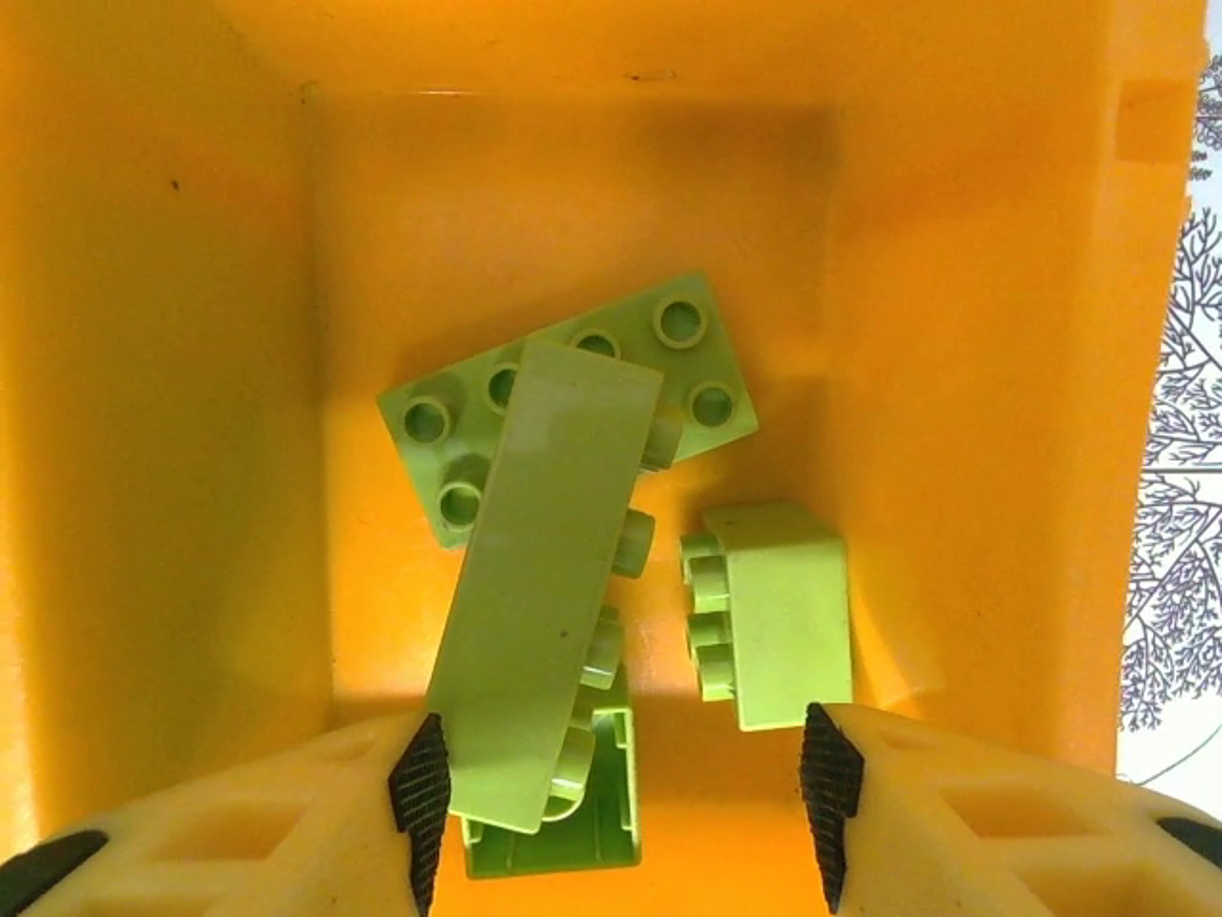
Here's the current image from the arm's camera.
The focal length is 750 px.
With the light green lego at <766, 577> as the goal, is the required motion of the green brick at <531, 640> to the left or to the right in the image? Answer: right
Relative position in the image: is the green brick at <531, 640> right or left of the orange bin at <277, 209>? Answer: right
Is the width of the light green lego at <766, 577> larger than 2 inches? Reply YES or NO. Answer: NO
